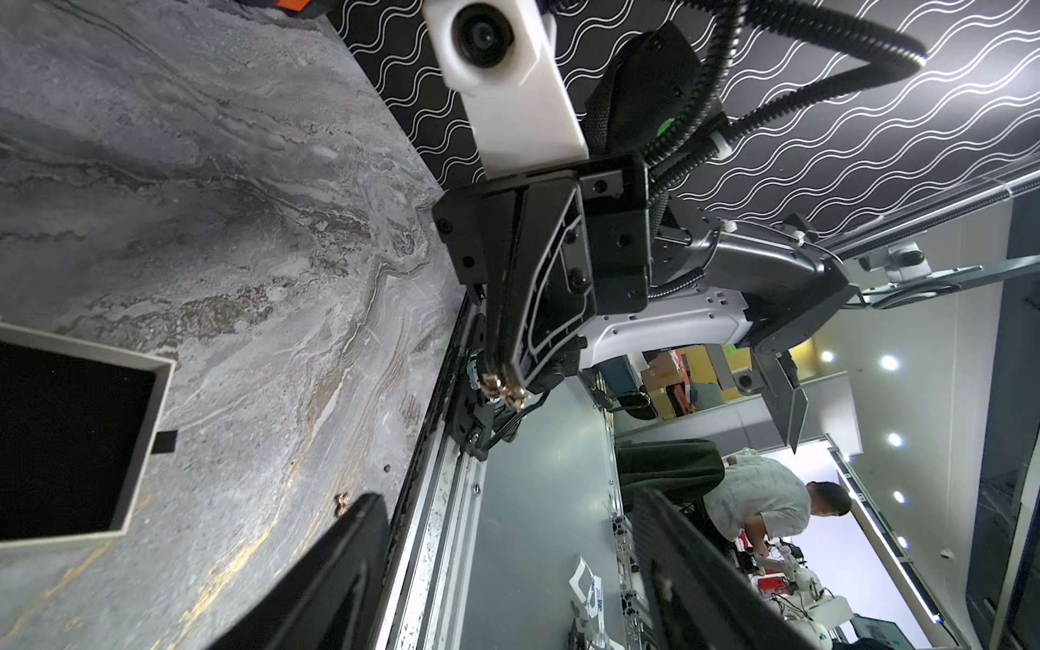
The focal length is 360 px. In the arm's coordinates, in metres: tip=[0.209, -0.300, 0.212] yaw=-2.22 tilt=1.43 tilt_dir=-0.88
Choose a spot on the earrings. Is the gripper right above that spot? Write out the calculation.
Earrings: pixel (510, 392)
Spot straight below the gripper: (144, 611)
Gap right in the picture ≈ 0.002 m
Gap up in the picture ≈ 0.038 m
Picture right, in the arm's axes = (cos(yaw), sin(yaw)) = (cos(-2.22), sin(-2.22)) = (-0.605, -0.797)
Picture up, in the arm's axes = (-sin(yaw), cos(yaw)) = (0.797, -0.605)
Move = gap right * picture right + gap up * picture up = 0.002 * (-0.605, -0.797) + 0.038 * (0.797, -0.605) = (0.029, -0.025) m
Target = tip + move = (0.209, -0.300) + (0.029, -0.025) = (0.238, -0.325) m
Distance to move = sqrt(0.029^2 + (-0.025)^2) = 0.038 m
Lined up (within 0.02 m)? 0.038 >= 0.02, so no
